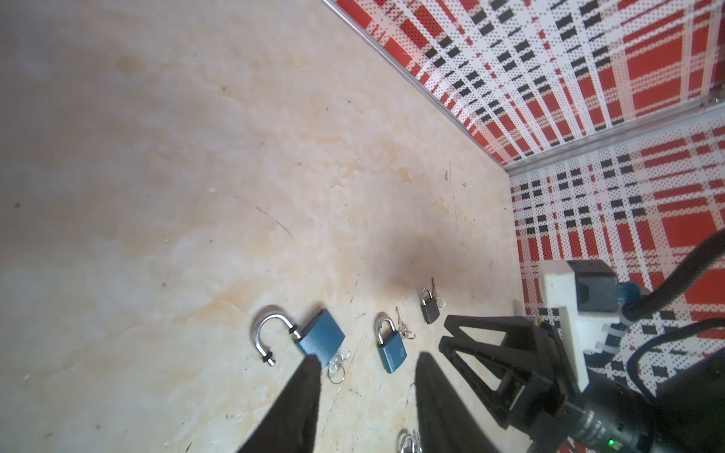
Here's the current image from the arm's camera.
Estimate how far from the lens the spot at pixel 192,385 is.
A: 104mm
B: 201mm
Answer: B
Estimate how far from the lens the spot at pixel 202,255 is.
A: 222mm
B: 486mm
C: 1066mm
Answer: A
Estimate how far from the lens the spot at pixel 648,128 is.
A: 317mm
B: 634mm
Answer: B
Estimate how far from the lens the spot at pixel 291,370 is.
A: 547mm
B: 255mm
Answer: B
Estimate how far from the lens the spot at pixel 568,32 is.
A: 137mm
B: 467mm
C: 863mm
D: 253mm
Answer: B
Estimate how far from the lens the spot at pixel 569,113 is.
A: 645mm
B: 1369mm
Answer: A
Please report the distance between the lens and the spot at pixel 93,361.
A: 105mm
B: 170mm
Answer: B
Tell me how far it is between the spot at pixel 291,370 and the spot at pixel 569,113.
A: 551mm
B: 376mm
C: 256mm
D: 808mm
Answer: D
